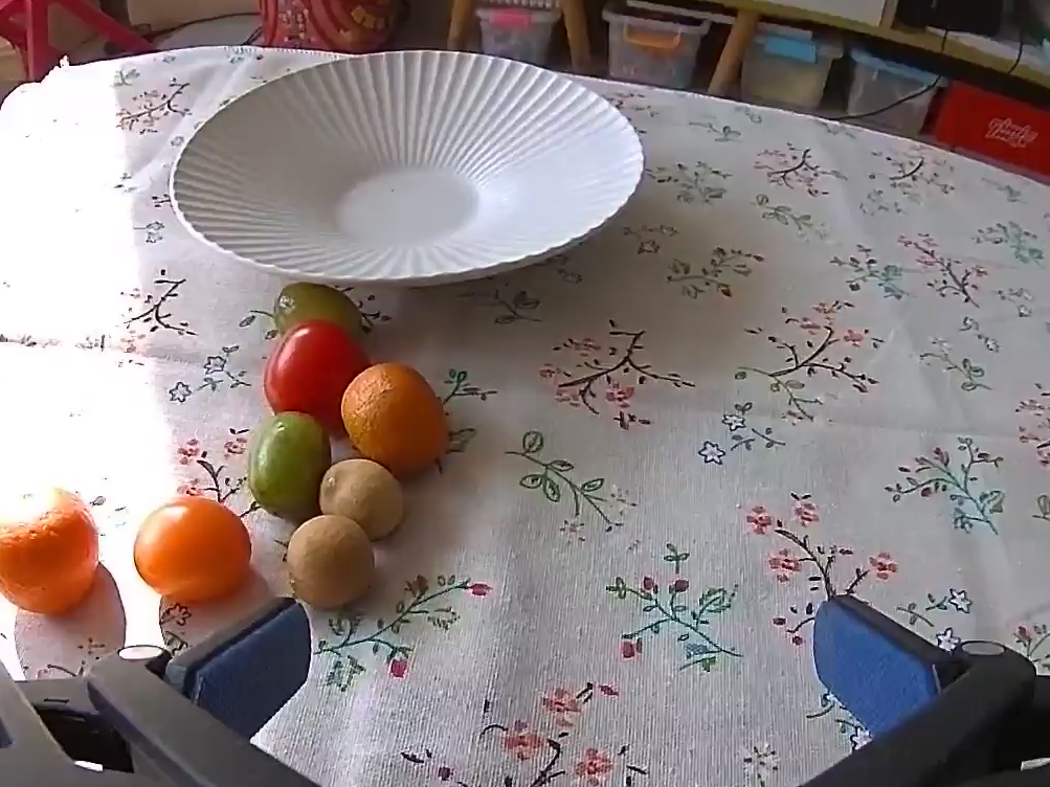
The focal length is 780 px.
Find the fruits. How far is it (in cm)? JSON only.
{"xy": [312, 443], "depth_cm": 23.7}
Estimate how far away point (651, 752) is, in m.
0.197
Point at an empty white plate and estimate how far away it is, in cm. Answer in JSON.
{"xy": [232, 171], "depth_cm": 32.5}
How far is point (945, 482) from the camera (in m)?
0.269
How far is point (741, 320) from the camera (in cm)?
32.4
